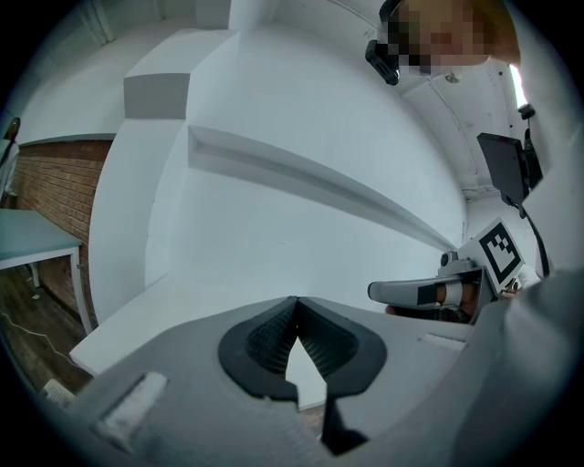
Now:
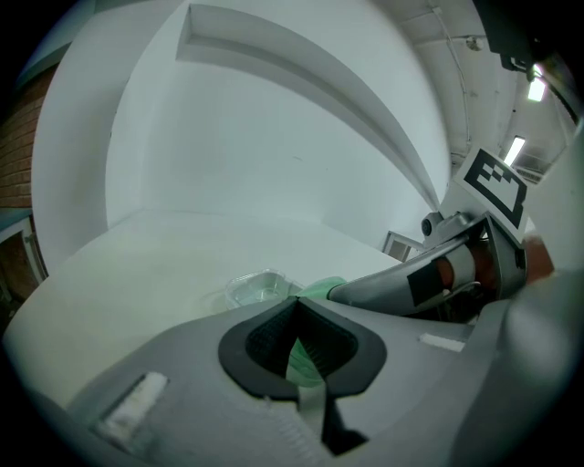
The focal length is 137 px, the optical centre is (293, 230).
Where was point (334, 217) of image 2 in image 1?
[319, 288]
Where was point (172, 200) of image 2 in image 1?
[188, 271]
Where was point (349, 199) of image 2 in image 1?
[335, 270]
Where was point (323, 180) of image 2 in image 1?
[306, 258]
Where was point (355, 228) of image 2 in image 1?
[345, 295]
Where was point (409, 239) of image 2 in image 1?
hidden
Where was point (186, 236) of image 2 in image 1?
[191, 304]
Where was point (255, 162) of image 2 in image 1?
[247, 249]
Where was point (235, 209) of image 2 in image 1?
[231, 282]
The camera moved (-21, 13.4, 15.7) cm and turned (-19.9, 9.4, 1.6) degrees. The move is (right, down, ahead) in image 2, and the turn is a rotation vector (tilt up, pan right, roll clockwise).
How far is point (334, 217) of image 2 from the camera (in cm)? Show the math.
In image 1: (319, 288)
Lens distortion: small
Corrected for the turn = (319, 288) rotated by (19.9, -9.4, -1.6) degrees = (296, 236)
Shift in x = 296 − 334 = -38 px
Pixels from centre = 296 − 293 = 3 px
Depth = (focal length × move right − pixels from centre × move ahead) / shift = (137 × (-21) − 3 × 15.7) / (-38) = (-2877 − 47.1) / (-38) = -2924.1 / (-38) = 77.0 cm
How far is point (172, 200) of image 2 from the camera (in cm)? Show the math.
In image 1: (188, 271)
Lens distortion: too large to triangulate
Estimated depth ≈ 38.9 cm
